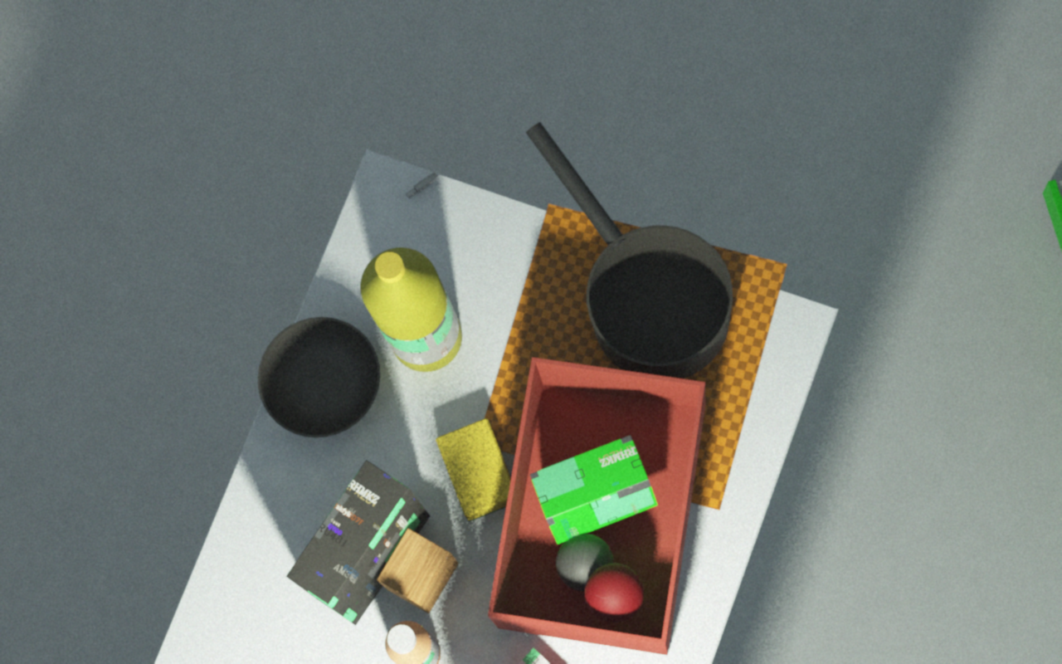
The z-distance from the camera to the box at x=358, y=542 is 2.4 metres.
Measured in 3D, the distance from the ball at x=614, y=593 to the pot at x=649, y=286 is 0.4 metres.
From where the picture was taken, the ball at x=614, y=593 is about 2.4 metres away.
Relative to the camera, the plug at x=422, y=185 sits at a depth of 2.7 metres.
